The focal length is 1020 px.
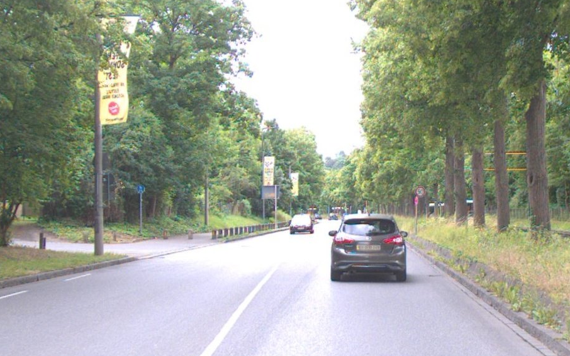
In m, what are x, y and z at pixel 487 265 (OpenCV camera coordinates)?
(4.57, 1.89, 22.59)

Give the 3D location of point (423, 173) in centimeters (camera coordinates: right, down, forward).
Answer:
(921, -32, 6700)

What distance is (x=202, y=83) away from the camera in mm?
63919

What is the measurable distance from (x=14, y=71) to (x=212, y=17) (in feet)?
131

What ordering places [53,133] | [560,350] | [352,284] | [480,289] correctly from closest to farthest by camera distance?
[560,350]
[480,289]
[352,284]
[53,133]

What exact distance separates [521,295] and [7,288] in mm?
12321

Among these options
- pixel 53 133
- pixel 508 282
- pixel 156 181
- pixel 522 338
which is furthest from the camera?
pixel 156 181

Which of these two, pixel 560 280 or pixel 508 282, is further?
pixel 508 282

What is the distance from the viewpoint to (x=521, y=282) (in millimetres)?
16941

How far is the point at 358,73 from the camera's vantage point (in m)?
37.5

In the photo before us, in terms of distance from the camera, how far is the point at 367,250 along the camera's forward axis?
22604mm

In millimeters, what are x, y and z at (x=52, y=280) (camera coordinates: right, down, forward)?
(-5735, 2434, 25885)

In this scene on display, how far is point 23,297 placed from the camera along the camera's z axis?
19.9 m

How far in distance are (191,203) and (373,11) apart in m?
55.4

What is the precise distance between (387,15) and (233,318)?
1123cm

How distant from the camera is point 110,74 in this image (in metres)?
34.4

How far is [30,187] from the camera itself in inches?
1413

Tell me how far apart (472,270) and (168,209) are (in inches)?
1926

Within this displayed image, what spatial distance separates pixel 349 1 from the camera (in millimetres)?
29452

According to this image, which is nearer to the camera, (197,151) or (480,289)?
(480,289)

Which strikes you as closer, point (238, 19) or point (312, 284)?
point (312, 284)

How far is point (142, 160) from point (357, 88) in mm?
23668

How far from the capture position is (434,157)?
70831mm
